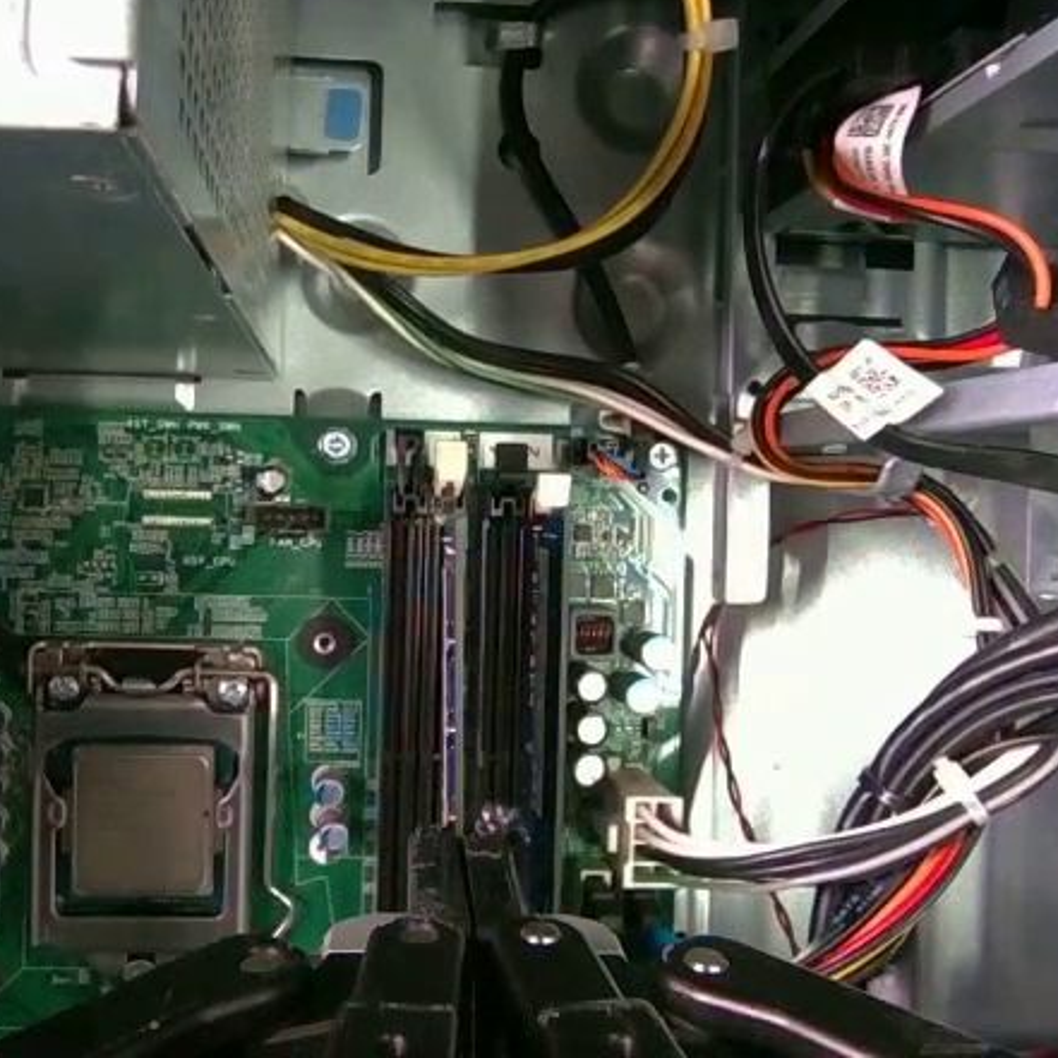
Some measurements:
From the image, the width of the processor socket is estimated at 30 mm.
The photo places the ram at a depth of 199 mm.
